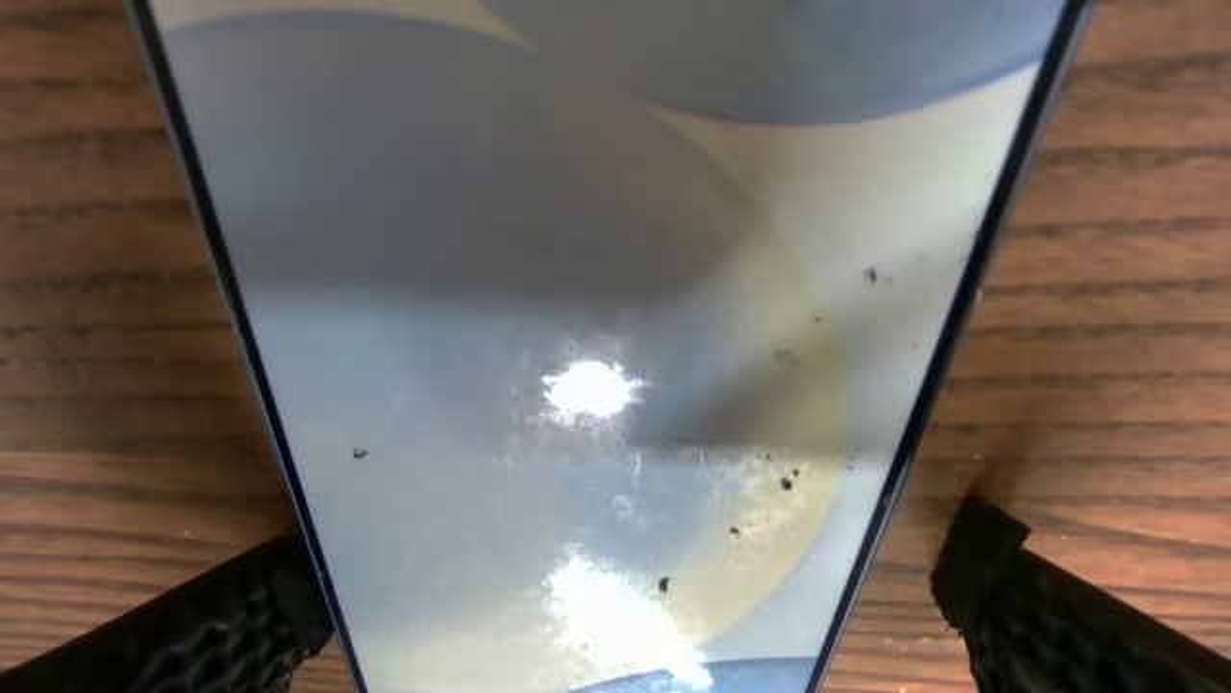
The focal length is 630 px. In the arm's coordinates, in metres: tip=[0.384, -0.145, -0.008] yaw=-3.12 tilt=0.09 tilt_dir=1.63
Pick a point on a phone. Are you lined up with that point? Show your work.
Phone: pixel (601, 224)
Where the gripper would land: (610, 568)
Gap right in the image ≈ -0.001 m
Gap up in the image ≈ 0.056 m
Image right, in the arm's axes = (cos(yaw), sin(yaw)) = (cos(-3.12), sin(-3.12)) = (-1.000, -0.022)
Image up, in the arm's axes = (-sin(yaw), cos(yaw)) = (0.022, -1.000)
Move = gap right * image right + gap up * image up = -0.001 * (-1.000, -0.022) + 0.056 * (0.022, -1.000) = (0.002, -0.056) m
Goal = tip + move = (0.384, -0.145) + (0.002, -0.056) = (0.386, -0.201) m
Distance to move = sqrt(0.002^2 + (-0.056)^2) = 0.056 m
Lined up (within 0.02 m)? 0.056 >= 0.02, so no
